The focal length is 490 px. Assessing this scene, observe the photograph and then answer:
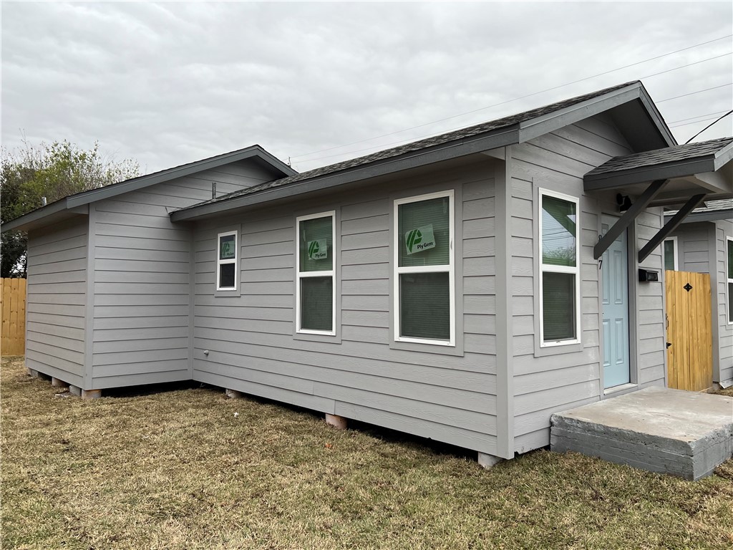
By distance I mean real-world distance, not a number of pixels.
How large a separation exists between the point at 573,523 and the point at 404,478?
48.8 inches

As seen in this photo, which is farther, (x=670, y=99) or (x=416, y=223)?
(x=670, y=99)

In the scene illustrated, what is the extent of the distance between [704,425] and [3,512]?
489cm

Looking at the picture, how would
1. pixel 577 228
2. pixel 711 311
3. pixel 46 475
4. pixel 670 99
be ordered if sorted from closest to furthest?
pixel 46 475 → pixel 577 228 → pixel 711 311 → pixel 670 99

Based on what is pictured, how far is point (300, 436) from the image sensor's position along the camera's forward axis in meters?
4.87

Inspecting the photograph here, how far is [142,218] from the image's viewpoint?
23.7 ft

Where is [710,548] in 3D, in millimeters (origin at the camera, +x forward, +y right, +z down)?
(2584, 1801, 1434)

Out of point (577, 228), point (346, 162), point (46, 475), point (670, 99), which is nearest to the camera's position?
point (46, 475)

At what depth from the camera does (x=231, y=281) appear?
6898 mm

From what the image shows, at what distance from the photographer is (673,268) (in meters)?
7.70

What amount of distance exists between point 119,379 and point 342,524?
17.0 ft

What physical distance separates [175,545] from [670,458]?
3.22m

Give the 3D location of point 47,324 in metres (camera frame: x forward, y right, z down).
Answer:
(8.30, -5.37, 0.83)

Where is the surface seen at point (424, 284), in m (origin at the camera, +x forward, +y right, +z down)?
(4.38, 0.51, 0.09)

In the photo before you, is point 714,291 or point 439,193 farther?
point 714,291

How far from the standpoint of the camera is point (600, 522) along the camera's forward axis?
289cm

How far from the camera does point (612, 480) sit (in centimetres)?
339

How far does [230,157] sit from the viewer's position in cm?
803

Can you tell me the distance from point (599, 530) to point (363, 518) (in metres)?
1.37

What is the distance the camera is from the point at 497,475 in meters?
3.65

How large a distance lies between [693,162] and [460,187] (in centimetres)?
178

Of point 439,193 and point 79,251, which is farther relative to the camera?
point 79,251

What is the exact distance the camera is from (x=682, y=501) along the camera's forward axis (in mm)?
3074
